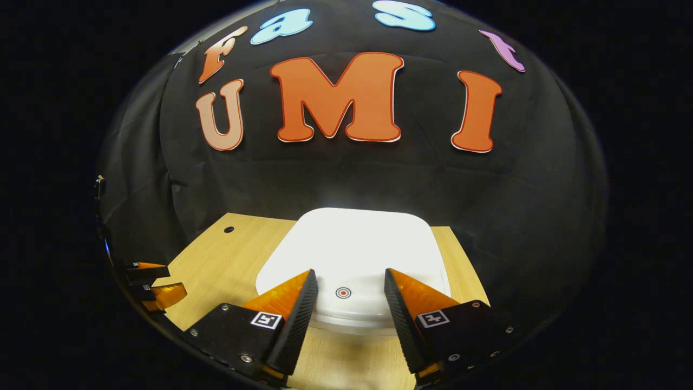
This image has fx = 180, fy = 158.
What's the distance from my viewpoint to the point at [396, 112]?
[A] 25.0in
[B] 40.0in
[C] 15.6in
[C]

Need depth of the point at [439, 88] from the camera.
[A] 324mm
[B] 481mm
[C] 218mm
[A]

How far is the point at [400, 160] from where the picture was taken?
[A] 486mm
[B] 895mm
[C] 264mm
[A]

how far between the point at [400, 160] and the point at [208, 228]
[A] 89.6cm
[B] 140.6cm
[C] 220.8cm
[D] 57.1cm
[A]

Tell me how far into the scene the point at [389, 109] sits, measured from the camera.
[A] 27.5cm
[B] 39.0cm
[B]

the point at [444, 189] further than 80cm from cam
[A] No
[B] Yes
[A]

